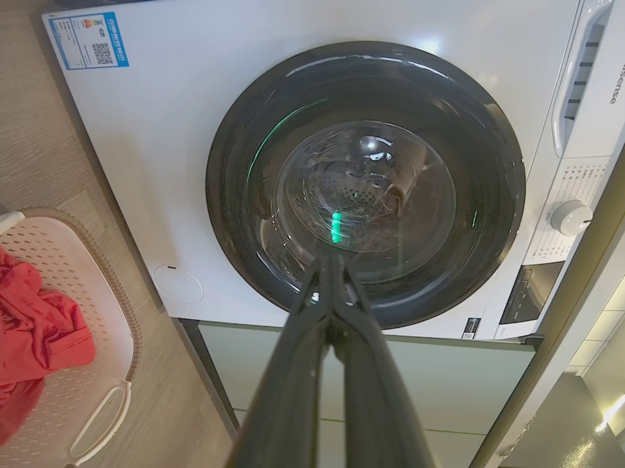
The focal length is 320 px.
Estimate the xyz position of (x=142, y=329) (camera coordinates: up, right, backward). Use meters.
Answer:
(-0.214, -0.376, -0.741)

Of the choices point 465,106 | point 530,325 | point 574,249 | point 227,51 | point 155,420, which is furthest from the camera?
point 155,420

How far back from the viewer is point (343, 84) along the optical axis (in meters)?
0.392

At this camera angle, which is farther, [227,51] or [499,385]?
[499,385]

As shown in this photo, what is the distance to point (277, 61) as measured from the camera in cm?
41.2

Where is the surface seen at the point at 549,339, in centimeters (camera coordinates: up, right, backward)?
(-22.0, 48.9, -61.6)

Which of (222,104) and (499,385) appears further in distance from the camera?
(499,385)

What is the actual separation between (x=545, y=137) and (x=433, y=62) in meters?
0.188

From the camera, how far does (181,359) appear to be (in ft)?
2.955

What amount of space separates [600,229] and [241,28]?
61.2 cm

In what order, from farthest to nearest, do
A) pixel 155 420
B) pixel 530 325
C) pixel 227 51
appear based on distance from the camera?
pixel 155 420
pixel 530 325
pixel 227 51

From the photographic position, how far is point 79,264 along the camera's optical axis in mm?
436

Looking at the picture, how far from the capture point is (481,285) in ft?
1.696

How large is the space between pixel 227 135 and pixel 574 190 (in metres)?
0.504

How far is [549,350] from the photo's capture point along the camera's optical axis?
0.620 m

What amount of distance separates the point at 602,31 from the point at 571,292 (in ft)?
1.437

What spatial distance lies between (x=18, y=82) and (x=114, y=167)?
168 mm

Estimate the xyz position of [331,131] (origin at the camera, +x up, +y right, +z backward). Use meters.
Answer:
(0.150, 0.028, -0.460)

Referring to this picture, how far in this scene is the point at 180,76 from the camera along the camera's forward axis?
452 mm

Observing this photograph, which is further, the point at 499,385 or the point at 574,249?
the point at 499,385

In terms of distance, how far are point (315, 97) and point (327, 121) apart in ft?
0.144

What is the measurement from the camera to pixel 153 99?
48.0 cm

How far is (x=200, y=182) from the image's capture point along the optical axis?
543 millimetres
